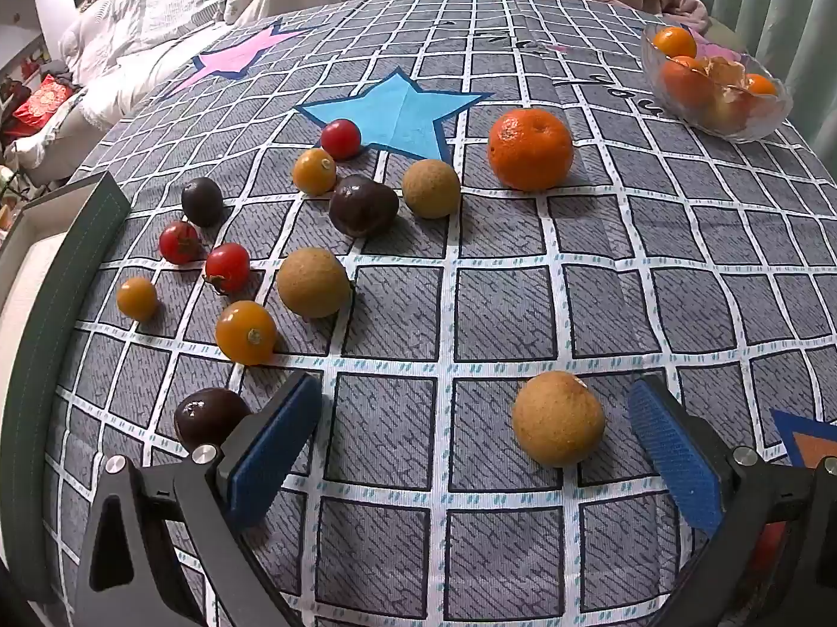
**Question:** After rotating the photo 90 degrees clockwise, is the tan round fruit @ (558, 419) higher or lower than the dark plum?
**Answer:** lower

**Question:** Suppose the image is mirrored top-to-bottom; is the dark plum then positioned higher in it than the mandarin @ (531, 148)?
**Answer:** yes

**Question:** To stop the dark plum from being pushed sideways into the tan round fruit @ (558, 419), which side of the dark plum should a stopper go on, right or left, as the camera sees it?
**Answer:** right

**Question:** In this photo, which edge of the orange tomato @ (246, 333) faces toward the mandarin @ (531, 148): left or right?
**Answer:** right

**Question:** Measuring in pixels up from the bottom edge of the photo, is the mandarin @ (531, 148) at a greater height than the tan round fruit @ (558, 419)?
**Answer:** yes

